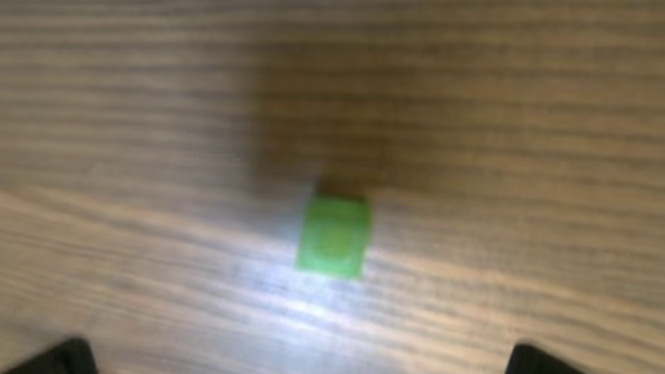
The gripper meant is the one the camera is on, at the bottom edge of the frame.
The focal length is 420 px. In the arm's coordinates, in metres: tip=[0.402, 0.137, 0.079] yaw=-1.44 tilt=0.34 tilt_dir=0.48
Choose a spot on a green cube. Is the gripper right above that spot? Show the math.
Green cube: pixel (335, 235)
Spot straight below the gripper: (321, 280)
Gap right in the image ~ 0.004 m
Gap up in the image ~ 0.018 m
Image right, in the arm's axes = (cos(yaw), sin(yaw)) = (cos(-1.44), sin(-1.44)) = (0.130, -0.991)
Image up, in the arm's axes = (-sin(yaw), cos(yaw)) = (0.991, 0.130)
Move = gap right * image right + gap up * image up = 0.004 * (0.130, -0.991) + 0.018 * (0.991, 0.130) = (0.018, -0.002) m
Target = tip + move = (0.402, 0.137) + (0.018, -0.002) = (0.420, 0.135) m
Distance to move = sqrt(0.018**2 + (-0.002)**2) = 0.018 m
Lined up (within 0.02 m)? 0.018 < 0.02, so yes
